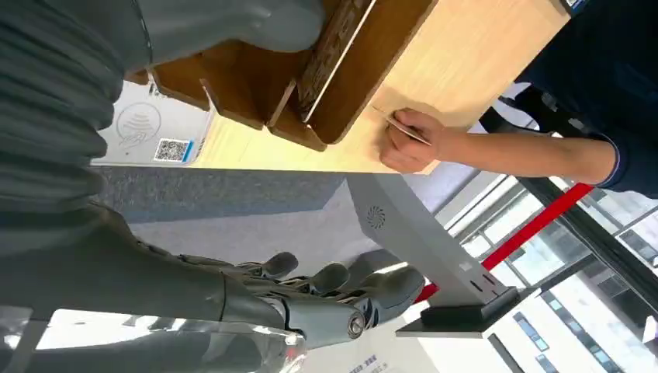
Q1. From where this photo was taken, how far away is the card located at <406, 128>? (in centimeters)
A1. 42.2

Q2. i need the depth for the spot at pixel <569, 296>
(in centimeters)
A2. 308.5

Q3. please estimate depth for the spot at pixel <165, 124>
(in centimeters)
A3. 23.6

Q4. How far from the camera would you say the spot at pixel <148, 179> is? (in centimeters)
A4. 125.9

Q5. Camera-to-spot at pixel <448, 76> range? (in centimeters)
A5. 41.7

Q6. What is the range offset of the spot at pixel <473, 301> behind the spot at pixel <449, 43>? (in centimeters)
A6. 65.6

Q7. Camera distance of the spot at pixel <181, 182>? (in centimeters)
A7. 135.4

